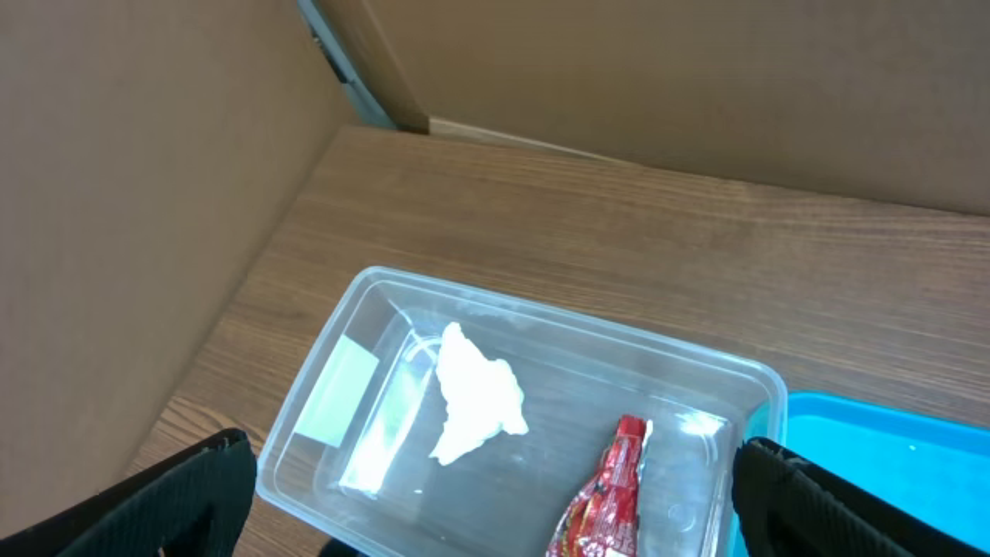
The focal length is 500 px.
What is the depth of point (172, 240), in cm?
50.1
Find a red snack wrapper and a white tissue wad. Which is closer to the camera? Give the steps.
Red snack wrapper: at (599, 520), depth ≈ 34.7 cm
White tissue wad: at (480, 387), depth ≈ 39.3 cm
Compare the depths: 34.7 < 39.3
Closer: red snack wrapper
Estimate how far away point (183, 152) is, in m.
0.491
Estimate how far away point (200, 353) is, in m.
0.547
